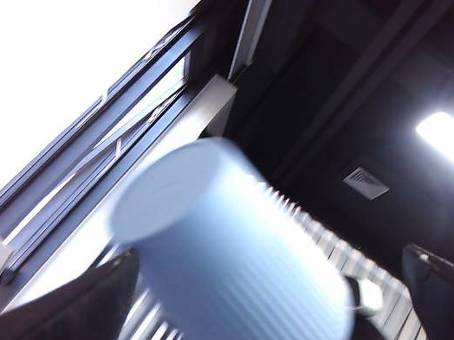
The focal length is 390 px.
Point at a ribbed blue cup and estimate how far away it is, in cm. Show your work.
Pixel: (256, 298)
Opposite edges: (173, 323), (296, 224)
Apparent span = √((296 − 173)² + (323 − 224)²) = 158 px
Actual span ≈ 6.1 cm
Depth = focal length × actual span / apparent span = 390 × 6.1 / 158 = 15.1 cm
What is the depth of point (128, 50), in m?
1.264
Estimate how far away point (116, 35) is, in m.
1.151
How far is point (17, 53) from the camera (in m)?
0.893
